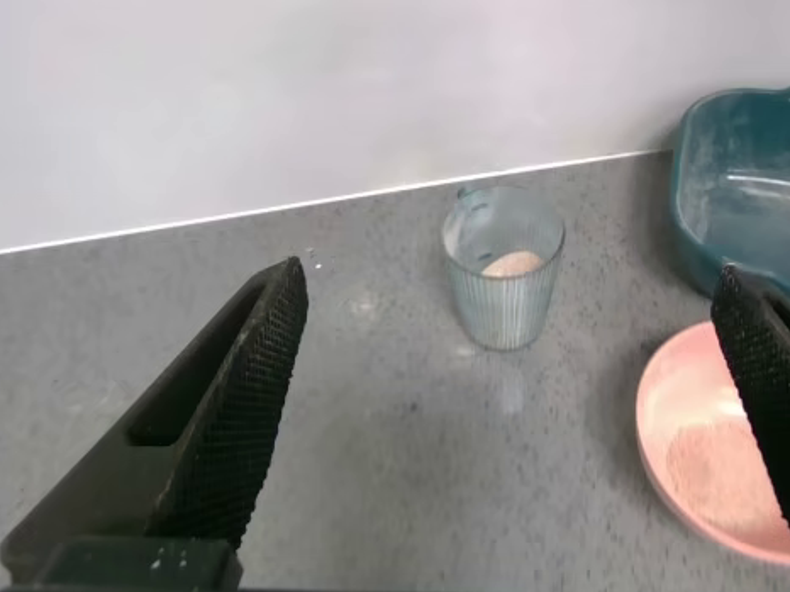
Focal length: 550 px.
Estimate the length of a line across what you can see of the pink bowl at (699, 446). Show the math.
True span ≈ 12.1 cm
Edges: (660, 348), (739, 552)
Apparent span = √((739 - 660)² + (552 - 348)²) = 219 px
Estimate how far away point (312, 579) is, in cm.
35.1
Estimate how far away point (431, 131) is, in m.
0.498
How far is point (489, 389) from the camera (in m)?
0.417
